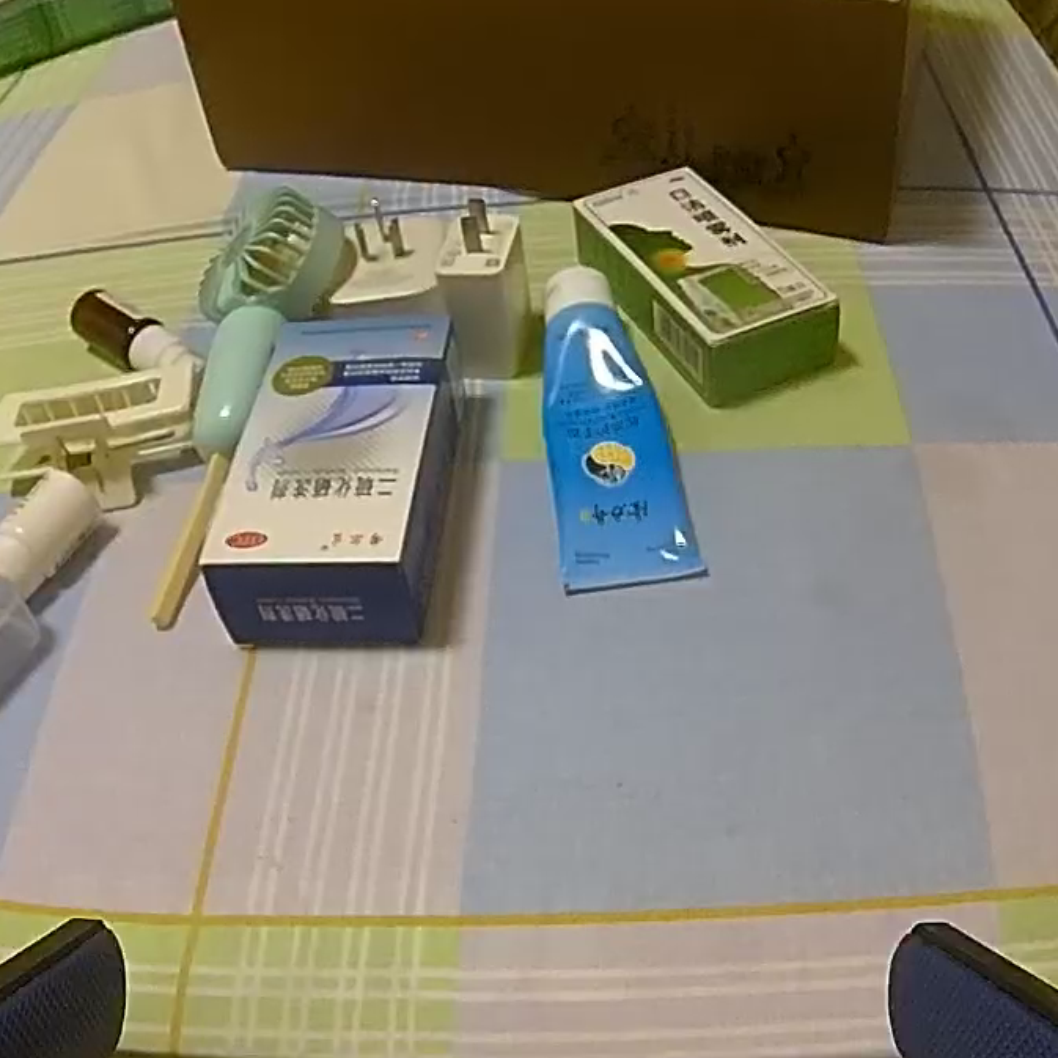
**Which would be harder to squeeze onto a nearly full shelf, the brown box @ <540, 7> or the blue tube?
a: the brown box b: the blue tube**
a: the brown box

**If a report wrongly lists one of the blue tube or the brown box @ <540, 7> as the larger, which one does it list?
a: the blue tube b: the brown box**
a: the blue tube

